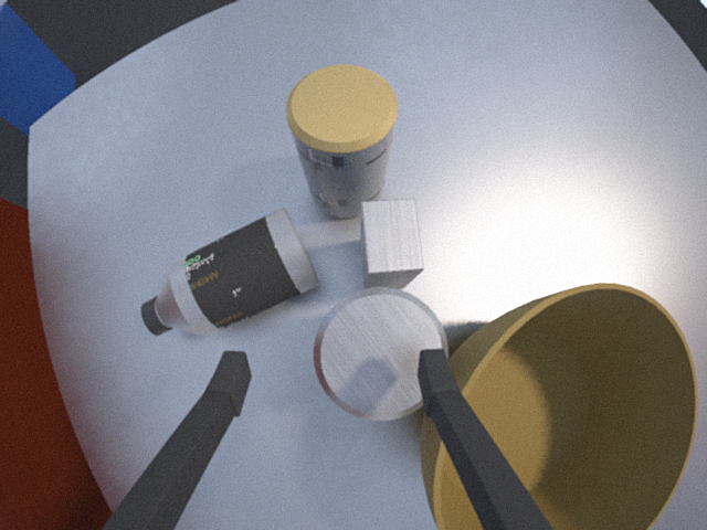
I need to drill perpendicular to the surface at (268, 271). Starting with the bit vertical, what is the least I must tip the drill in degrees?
27
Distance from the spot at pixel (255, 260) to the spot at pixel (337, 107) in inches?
4
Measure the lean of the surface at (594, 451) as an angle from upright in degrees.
16
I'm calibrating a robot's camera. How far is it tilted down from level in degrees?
79
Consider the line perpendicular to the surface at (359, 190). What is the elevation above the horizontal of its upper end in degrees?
0
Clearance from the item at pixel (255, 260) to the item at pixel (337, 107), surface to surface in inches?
1
